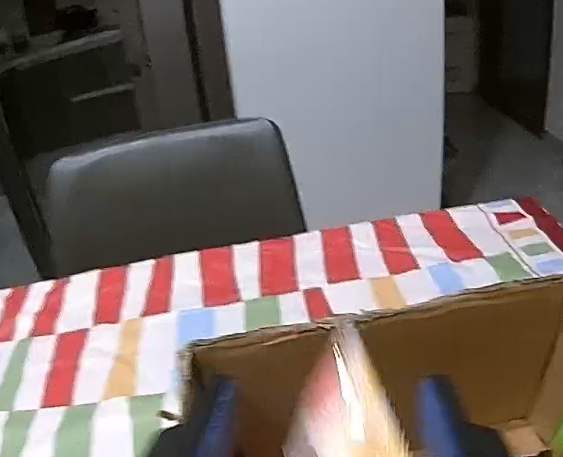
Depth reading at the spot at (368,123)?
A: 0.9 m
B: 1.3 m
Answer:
B
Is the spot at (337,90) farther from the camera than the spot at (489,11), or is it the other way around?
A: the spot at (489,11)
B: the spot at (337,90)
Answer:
A
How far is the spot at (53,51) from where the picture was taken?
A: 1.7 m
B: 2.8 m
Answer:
B
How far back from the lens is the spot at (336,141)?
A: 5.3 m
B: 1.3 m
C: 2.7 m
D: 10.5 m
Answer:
B
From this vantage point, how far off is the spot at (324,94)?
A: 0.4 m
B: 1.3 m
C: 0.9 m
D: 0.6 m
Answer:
B
